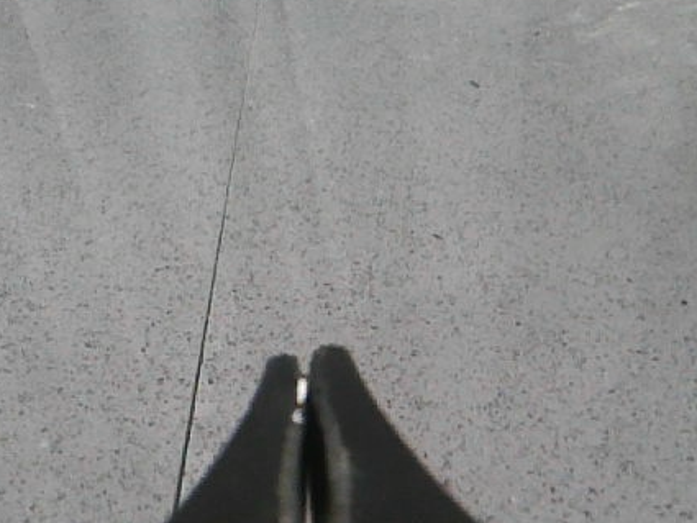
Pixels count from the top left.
From the camera, how far is the spot at (433, 99)? No need to be exact. Don't use digits. fifty-six centimetres
What's the depth to the spot at (407, 135)? No need to be exact. Don't use digits. fifty-three centimetres
is the spot at (246, 399) closer than 60 centimetres to the camera yes
What's the depth to the spot at (576, 209)? No need to be exact. Don't use digits. forty-seven centimetres
